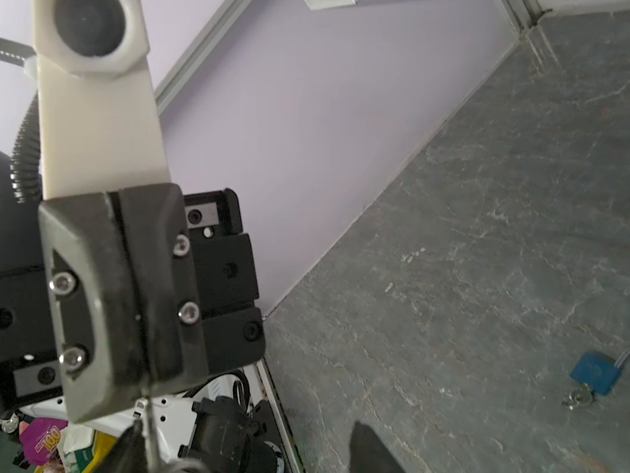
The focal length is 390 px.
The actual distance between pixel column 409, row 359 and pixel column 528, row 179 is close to 26.2 centimetres.
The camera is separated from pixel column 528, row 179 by 54.3 centimetres.
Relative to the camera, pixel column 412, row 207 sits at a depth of 64.9 centimetres.
